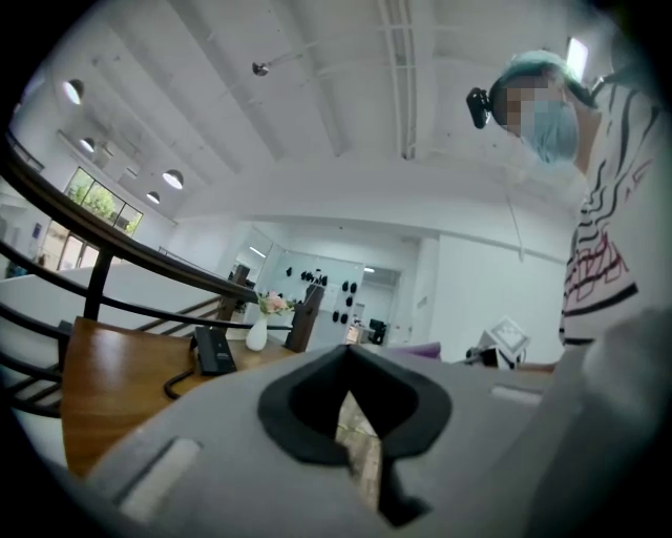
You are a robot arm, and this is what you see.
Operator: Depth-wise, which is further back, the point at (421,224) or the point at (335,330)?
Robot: point at (335,330)
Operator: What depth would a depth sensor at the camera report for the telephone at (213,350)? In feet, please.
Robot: 1.9
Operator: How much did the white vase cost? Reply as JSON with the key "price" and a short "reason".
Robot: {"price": null, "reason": "The price of the vase can't be told from the photo."}
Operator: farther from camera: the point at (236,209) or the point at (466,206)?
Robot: point at (236,209)
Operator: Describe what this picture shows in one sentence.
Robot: A fisheye view from a gripper shows a bright white room with a wooden table holding a black telephone and a white vase of flowers, a curved dark railing, and a person in a face mask and striped top on the right.
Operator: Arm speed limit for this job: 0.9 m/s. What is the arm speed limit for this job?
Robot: The arm speed limit is 0.9 m/s.
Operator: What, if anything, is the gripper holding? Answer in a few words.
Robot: Nothing that can be seen.
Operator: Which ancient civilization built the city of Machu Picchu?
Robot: Machu Picchu was built by the Inca.
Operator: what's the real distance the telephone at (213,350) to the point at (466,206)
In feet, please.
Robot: 10.9
